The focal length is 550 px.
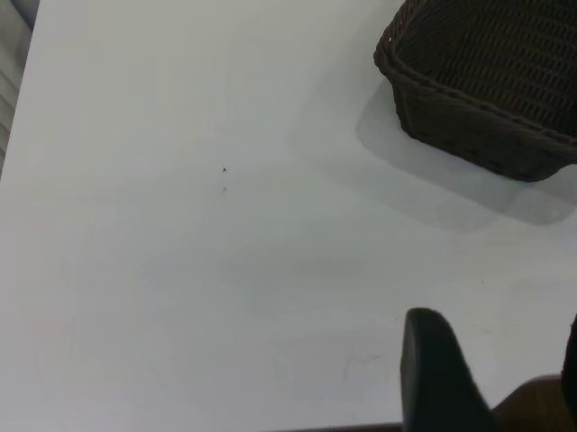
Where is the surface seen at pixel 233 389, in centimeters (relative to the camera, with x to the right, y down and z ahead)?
(-4.6, 12.7, 42.2)

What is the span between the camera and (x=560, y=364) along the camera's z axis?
41.2 centimetres

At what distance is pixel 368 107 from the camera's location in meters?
0.523

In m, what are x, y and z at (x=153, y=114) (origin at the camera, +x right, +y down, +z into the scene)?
(-0.137, -0.105, 0.539)

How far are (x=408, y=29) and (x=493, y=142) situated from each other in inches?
4.38

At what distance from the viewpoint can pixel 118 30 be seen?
589 millimetres

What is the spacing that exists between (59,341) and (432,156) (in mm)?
353

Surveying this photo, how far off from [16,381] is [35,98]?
28.0 centimetres

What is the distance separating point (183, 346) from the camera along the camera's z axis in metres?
0.439

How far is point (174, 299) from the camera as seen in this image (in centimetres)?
45.7

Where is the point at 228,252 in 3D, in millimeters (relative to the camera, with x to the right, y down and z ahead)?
(-57, 26, 471)

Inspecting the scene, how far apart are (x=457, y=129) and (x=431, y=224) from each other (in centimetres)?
8.2

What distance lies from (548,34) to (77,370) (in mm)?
519

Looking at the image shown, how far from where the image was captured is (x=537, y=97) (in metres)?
0.506

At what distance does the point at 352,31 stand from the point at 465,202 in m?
0.217

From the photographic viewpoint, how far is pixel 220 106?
0.537 metres

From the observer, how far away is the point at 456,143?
1.542 feet

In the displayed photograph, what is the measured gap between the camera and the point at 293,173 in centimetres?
49.9
